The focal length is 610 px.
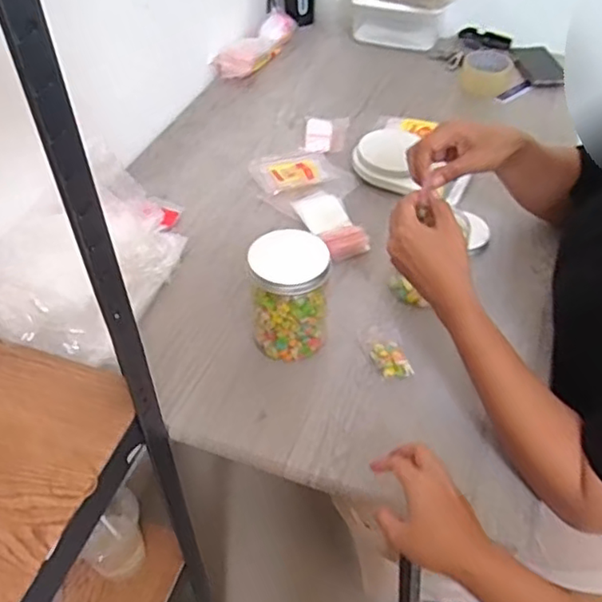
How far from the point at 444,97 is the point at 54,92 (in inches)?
40.18

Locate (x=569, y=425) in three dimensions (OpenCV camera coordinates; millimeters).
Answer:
(251, 117, 575)

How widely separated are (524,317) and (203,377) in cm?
41.0

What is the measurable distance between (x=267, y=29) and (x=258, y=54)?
0.082 metres

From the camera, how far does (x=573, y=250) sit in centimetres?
88.5

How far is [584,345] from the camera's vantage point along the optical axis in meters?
0.954

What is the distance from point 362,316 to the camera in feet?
2.552

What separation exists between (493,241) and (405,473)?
0.461 metres

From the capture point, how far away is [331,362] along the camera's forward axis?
2.397 feet

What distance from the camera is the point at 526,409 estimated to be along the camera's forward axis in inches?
22.96

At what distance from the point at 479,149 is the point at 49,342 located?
51.3cm

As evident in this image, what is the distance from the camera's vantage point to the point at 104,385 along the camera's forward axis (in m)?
0.587

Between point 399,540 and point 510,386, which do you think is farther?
point 510,386

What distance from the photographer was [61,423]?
562 mm

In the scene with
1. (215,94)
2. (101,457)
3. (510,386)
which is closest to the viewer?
(101,457)

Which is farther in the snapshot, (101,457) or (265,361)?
(265,361)

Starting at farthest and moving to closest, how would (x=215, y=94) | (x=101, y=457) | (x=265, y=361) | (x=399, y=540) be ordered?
(x=215, y=94) > (x=265, y=361) > (x=101, y=457) > (x=399, y=540)

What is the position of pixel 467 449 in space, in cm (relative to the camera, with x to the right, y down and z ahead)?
(17.3, 15.4, 63.9)

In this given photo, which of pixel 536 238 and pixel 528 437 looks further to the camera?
pixel 536 238

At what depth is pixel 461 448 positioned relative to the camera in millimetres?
638

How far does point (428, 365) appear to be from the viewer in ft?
2.342

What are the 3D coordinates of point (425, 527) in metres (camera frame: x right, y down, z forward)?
(0.094, 0.172, 0.467)

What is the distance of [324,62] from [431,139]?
2.396ft
